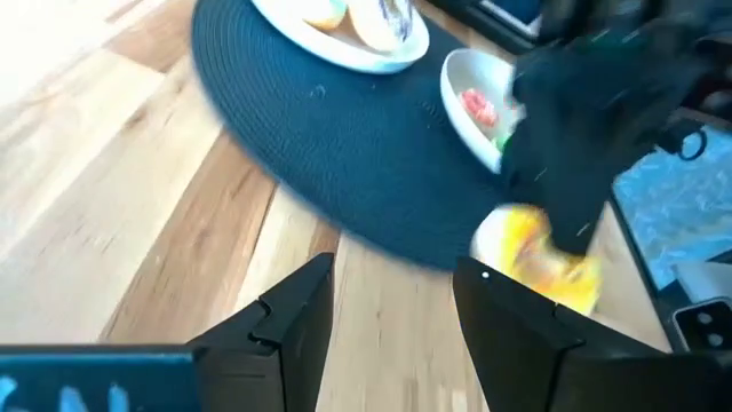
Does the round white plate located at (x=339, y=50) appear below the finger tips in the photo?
no
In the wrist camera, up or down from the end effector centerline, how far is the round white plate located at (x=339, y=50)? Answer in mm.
75 millimetres up
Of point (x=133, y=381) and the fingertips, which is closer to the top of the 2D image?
the fingertips
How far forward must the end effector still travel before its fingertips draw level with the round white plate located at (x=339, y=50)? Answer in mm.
approx. 236 millimetres
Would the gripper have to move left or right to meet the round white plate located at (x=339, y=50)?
left
